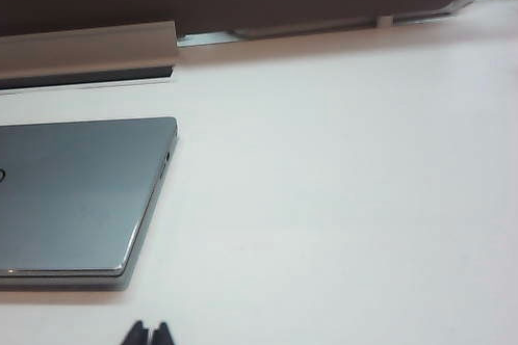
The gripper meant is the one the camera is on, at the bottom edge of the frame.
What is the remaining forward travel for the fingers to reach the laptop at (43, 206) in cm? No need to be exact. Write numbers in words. twenty-four centimetres
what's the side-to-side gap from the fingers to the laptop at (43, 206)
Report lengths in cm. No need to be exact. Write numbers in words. twelve centimetres left
